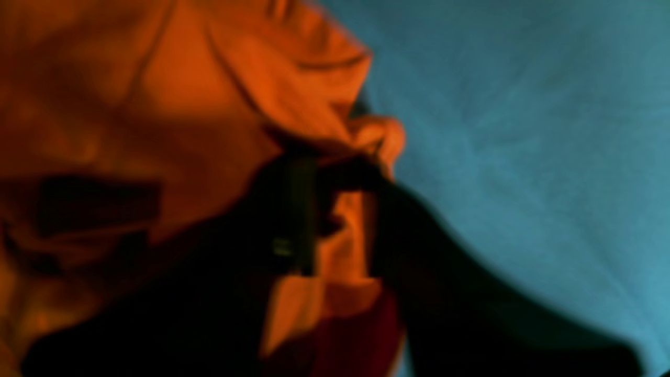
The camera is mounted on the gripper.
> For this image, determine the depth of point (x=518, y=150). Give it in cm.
About 12.6 centimetres from the camera.
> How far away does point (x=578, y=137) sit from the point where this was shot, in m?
Roughly 0.131 metres.
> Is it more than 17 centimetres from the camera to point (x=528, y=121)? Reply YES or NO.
NO.
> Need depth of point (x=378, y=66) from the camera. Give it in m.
I'd estimate 0.105 metres.
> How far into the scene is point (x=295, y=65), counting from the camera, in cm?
Maybe 9.1 centimetres.
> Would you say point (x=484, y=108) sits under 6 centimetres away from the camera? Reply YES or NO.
NO.
